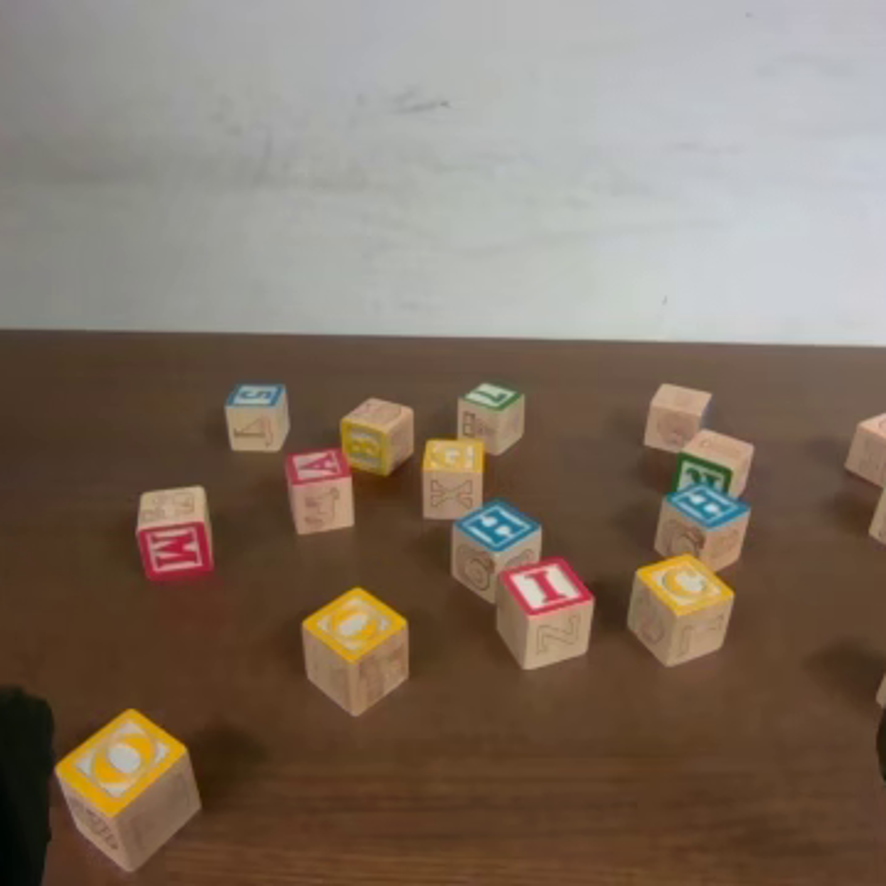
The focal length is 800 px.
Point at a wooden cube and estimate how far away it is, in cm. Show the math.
Location: (126, 776)
Endpoints: (87, 742), (174, 833)
Size in pixels = √((174 − 87)² + (833 − 742)²) = 126 px
Physical size ≈ 4.1 cm
Distance = focal length × physical size / size in pixels = 800 × 4.1 / 126 = 26.0 cm
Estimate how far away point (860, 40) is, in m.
0.517
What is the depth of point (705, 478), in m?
0.422
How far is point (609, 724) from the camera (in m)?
0.306
